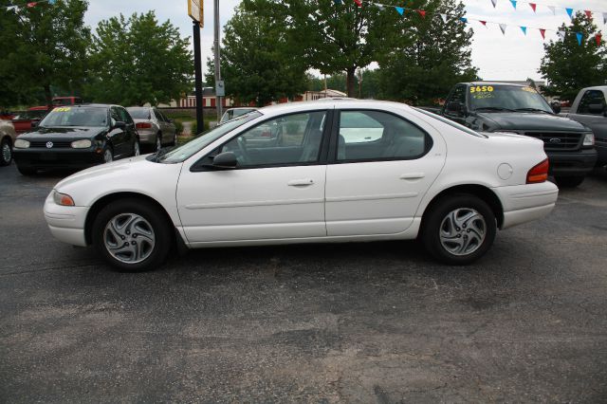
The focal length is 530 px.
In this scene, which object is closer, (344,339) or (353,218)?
(344,339)

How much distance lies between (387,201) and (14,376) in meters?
3.09

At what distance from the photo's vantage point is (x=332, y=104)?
488 centimetres

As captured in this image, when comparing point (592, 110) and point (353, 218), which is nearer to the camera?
point (353, 218)

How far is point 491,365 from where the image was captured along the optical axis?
3.08m

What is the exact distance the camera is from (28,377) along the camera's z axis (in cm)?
299

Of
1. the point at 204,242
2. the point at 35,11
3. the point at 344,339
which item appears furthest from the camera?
the point at 35,11

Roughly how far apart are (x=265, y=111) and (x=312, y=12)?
1671 centimetres

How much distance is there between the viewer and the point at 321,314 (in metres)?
3.83

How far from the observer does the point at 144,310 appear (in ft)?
12.9

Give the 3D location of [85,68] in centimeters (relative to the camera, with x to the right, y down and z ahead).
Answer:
(-977, -598, 2356)

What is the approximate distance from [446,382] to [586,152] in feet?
23.6

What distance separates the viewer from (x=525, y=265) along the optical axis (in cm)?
496

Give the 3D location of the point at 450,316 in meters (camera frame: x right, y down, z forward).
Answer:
(1.06, 0.82, 3.79)

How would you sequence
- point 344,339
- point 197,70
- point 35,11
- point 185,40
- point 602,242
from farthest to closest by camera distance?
point 185,40 → point 35,11 → point 197,70 → point 602,242 → point 344,339

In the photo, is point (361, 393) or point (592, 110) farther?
point (592, 110)

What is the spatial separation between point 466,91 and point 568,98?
2843 centimetres

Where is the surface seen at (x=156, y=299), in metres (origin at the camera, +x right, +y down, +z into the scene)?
(-1.17, 0.77, 4.16)

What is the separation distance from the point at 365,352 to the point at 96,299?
7.34 ft

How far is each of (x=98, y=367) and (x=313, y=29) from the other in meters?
18.9

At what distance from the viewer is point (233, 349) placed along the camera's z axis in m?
3.31

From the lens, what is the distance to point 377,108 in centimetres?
487

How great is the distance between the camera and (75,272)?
4820mm
